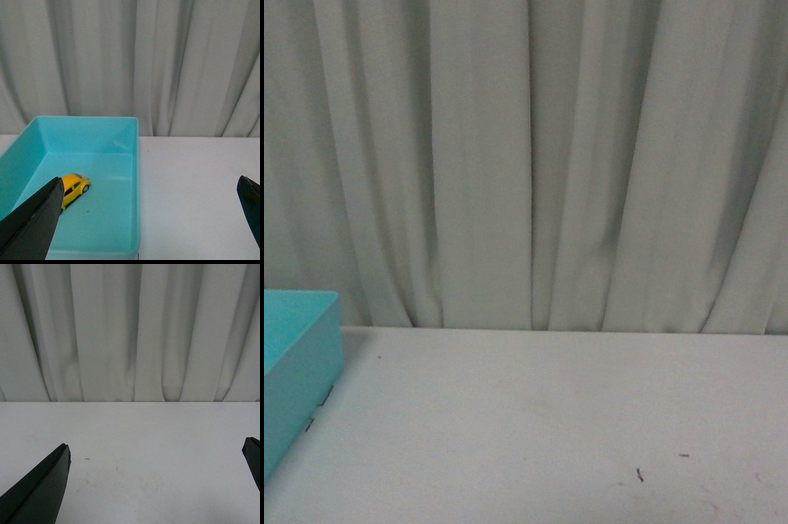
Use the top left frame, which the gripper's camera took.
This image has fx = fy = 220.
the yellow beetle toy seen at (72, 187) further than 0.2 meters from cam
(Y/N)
Y

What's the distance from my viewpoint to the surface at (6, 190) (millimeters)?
The distance from the camera to the surface at (6, 190) is 369 millimeters.

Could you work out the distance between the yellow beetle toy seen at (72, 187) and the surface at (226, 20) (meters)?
The vector from the yellow beetle toy seen at (72, 187) to the surface at (226, 20) has a length of 0.419 meters.

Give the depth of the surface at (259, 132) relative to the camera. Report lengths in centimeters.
The distance between the lens and the surface at (259, 132) is 56.6 centimeters.

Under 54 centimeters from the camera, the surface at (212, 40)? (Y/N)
Y

